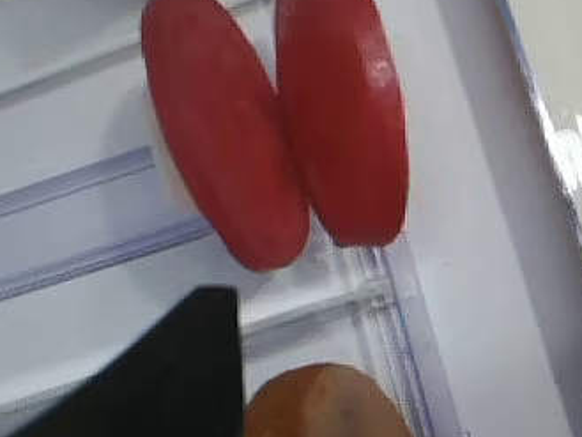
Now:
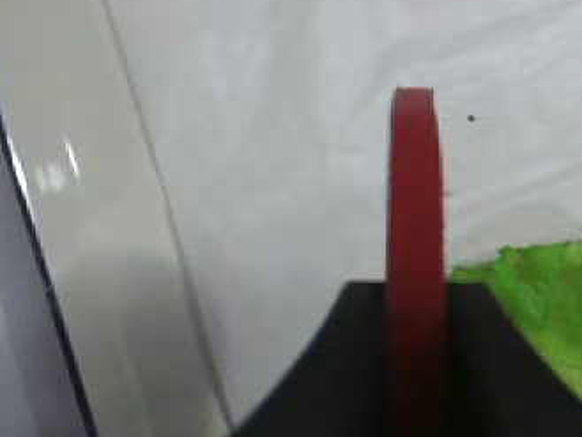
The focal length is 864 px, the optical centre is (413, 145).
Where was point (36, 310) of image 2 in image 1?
[510, 145]
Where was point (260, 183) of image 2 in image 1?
out of view
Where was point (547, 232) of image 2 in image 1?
out of view
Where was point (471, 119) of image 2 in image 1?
out of view
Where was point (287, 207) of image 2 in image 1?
out of view
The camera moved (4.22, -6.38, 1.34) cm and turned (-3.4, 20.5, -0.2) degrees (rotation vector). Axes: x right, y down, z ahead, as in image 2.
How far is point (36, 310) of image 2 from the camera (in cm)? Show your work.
Match in image 1: (510, 145)
Lens distortion: small
Corrected for the turn = (510, 145) rotated by (3.4, -20.5, 0.2) degrees = (196, 92)
Parallax in y = 92 − 310 = -218 px
Pixels from centre = 92 − 145 = -53 px
Depth = (focal length × move down − pixels from centre × move ahead) / parallax = (864 × (-6.38) − (-53) × 1.34) / (-218) = (-5512.32 − (-71.02)) / (-218) = -5441.3 / (-218) = 25.0 cm
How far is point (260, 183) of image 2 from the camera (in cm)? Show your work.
Match in image 1: out of view, so can't triangulate
Estimated depth ≈ 26.0 cm
